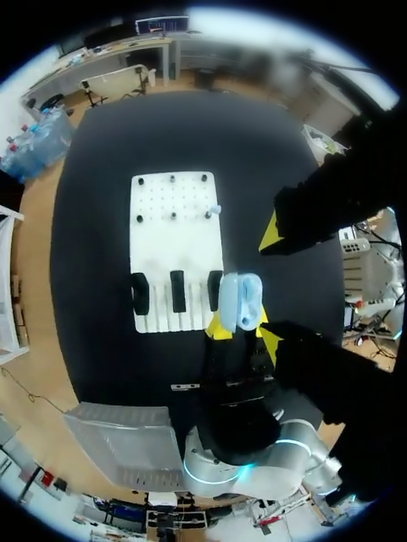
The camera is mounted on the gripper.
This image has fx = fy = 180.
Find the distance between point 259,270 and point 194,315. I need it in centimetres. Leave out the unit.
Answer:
14.3
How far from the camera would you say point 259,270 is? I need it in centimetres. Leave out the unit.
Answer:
32.0
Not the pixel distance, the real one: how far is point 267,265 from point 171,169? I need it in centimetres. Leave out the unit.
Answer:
26.7
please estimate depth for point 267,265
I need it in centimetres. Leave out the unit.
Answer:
32.1
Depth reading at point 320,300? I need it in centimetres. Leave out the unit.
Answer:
33.2
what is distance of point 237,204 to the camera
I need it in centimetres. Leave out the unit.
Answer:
31.7
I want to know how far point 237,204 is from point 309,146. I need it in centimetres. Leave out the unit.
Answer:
36.5
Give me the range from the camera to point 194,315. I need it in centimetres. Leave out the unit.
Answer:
30.1
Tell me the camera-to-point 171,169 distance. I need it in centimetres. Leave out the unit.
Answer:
30.5
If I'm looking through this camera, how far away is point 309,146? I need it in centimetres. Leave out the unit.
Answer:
34.3
